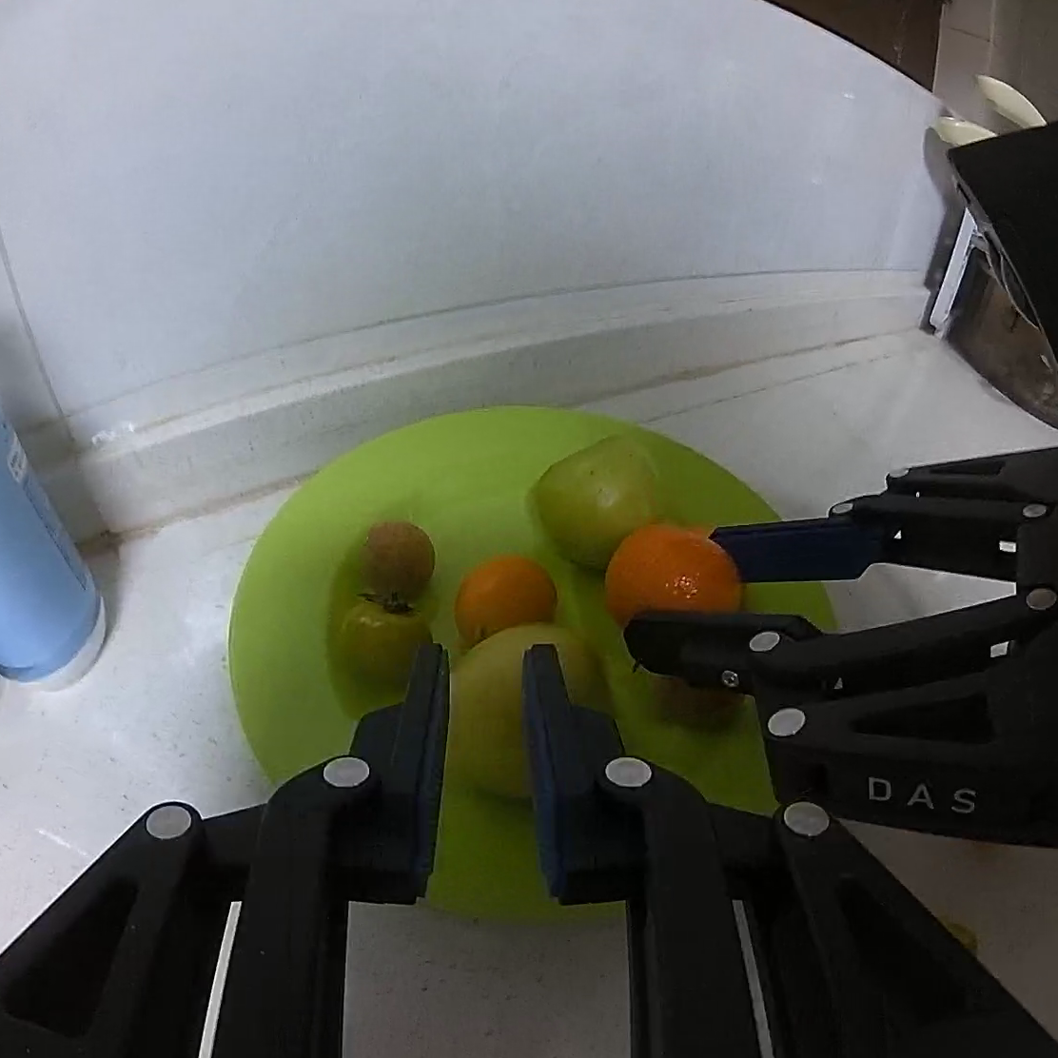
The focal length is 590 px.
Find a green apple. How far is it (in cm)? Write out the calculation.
Pixel: (593, 496)
Endpoints: (553, 542), (645, 454)
Size in pixels = √((645 − 553)² + (542 − 454)²) = 127 px
Actual size ≈ 4.6 cm
Depth = focal length × actual size ÷ size in pixels = 590 × 4.6 ÷ 127 = 21.4 cm
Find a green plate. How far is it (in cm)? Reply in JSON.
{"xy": [460, 474], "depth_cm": 25.2}
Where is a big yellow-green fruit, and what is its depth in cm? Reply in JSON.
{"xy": [498, 689], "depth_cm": 13.6}
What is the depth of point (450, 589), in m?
0.217
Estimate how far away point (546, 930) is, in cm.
13.4
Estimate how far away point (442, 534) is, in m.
0.235
